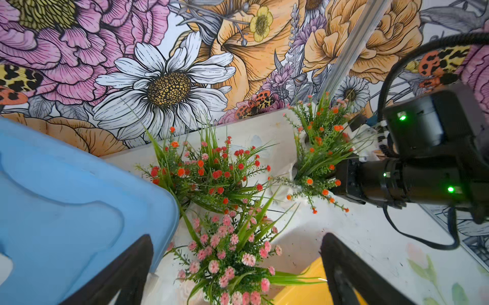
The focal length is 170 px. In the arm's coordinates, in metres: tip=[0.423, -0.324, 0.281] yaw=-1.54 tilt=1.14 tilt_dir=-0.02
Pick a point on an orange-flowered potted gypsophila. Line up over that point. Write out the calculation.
Orange-flowered potted gypsophila: pixel (320, 153)
Where the gripper would land: (228, 267)
Error right in the picture ≈ 0.161 m
Error up in the picture ≈ 0.164 m
Picture right, in the arm's axes = (cos(yaw), sin(yaw)) = (cos(-1.54), sin(-1.54)) = (0.031, -1.000)
Picture up, in the arm's axes = (-sin(yaw), cos(yaw)) = (1.000, 0.031)
Move = error right × picture right + error up × picture up = 0.161 × (0.031, -1.000) + 0.164 × (1.000, 0.031) = (0.169, -0.156) m
Goal = tip + move = (0.423, -0.324) + (0.169, -0.156) = (0.592, -0.480) m
Distance to move = √(0.169² + (-0.156)²) = 0.230 m
Lined up before moving (within 0.02 m)? 0.230 ≥ 0.02, so no
